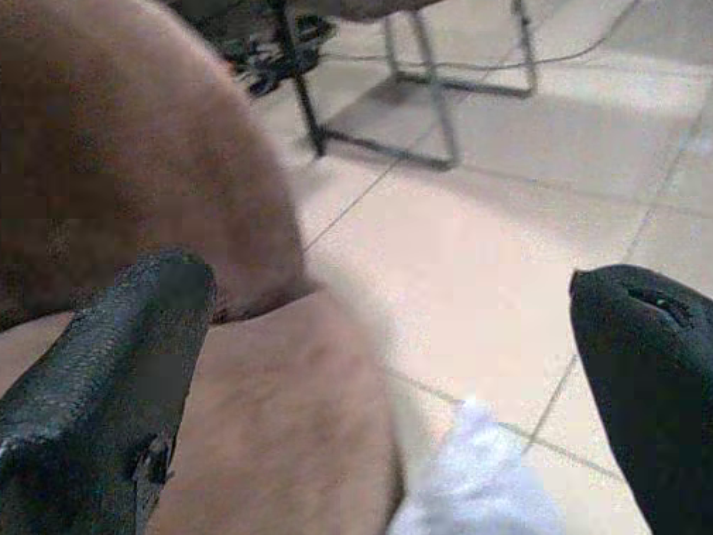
Order the spot at pixel <624, 215> and the spot at pixel <287, 374> by distance to the camera: which is closest? Tell me briefly. Answer: The spot at pixel <287, 374> is the nearer one.
depth from camera for the spot at pixel <316, 308>
Use cm. Tell me briefly. Answer: Roughly 53.3 cm.
Where along the depth axis is the spot at pixel <194, 119>, counting from the camera, in cm? Tell me briefly. Answer: Depth: 42.8 cm.
If I drew a straight line from the spot at pixel <139, 21> to the spot at pixel <475, 432>, how long would it be, in cm? Tell me briefly. Answer: The distance is about 40.2 cm.
Determine whether the spot at pixel <244, 362> is positioned at a distance of less than 92 cm from the camera. Write 1 for yes and 0 for no. Answer: 1
How far off is the spot at pixel <475, 432> from whoever took this picture, in cm? Tell me briefly. Answer: Approximately 39.5 cm.
